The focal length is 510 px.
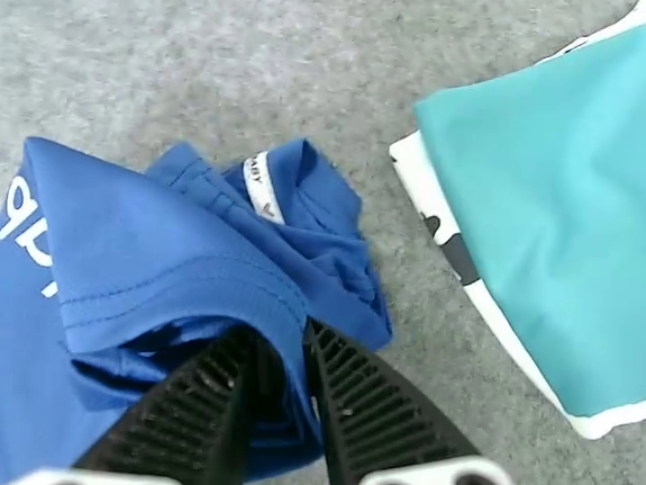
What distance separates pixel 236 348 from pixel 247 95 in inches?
5.83

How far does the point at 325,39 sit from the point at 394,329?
5.35 inches

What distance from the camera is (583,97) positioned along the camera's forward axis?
0.217 meters

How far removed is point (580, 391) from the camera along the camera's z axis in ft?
0.658

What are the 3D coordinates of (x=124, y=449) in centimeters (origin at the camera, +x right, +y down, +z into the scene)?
(-3.2, 3.4, 8.3)

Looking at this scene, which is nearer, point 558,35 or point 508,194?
point 508,194

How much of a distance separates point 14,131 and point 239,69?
0.101 metres

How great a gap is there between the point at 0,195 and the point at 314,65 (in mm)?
147

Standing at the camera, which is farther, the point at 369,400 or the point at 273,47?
the point at 273,47

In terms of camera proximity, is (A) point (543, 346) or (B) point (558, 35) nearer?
(A) point (543, 346)

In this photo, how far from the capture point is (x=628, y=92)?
220mm

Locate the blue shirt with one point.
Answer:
[163, 257]

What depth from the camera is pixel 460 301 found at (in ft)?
0.759

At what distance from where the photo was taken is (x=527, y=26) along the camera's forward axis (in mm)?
251

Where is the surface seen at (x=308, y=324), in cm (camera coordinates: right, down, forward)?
(-0.4, 2.1, 12.9)

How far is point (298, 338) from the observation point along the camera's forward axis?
125 millimetres

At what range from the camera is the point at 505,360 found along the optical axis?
23.1 centimetres

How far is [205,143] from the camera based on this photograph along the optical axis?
0.739ft
